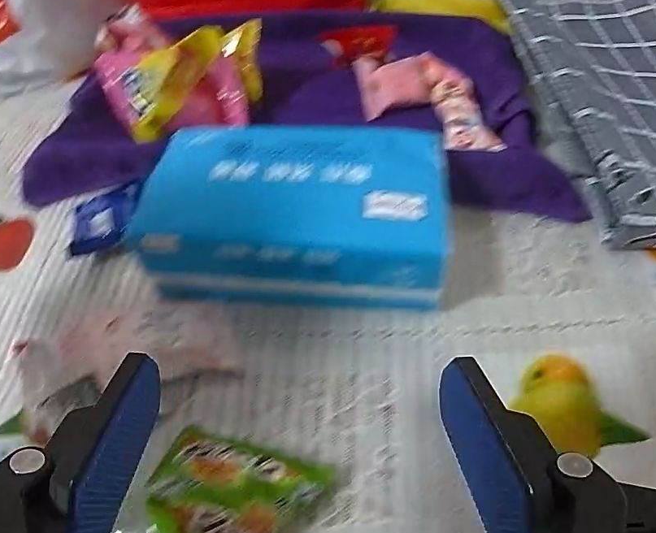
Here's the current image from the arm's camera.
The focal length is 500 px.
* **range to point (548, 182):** 285 mm
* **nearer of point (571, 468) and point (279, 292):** point (571, 468)
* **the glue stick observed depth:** not in view
